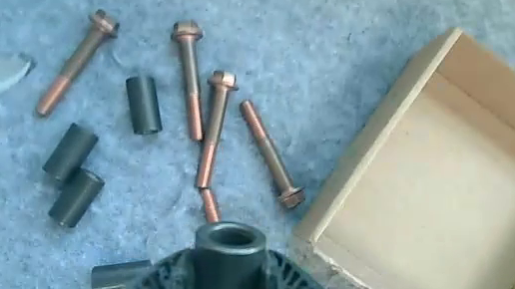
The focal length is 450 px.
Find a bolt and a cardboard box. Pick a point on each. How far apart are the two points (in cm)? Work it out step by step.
Bolt: pixel (103, 28), depth: about 27.9 cm
Cardboard box: pixel (433, 210), depth: about 30.2 cm
Difference across the image: about 24.2 cm
Depth difference = 30.2 - 27.9 = 2.3 cm
Distance = sqrt(difference across the image^2 + depth difference^2) = sqrt(24.2^2 + 2.3^2) = 24.3 cm
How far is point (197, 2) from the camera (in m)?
0.296
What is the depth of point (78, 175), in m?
0.271
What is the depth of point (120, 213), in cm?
28.4
